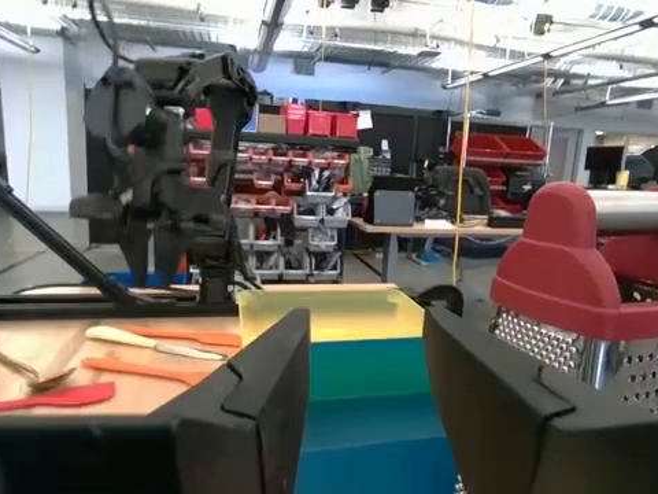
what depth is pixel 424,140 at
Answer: 16.6 feet
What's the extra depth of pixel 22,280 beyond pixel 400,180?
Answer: 2.7 feet
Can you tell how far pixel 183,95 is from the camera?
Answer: 1.6 feet
